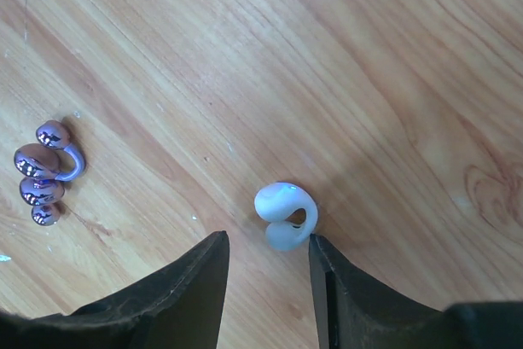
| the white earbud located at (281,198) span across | 2.0cm |
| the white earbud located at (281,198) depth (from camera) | 13.9cm |
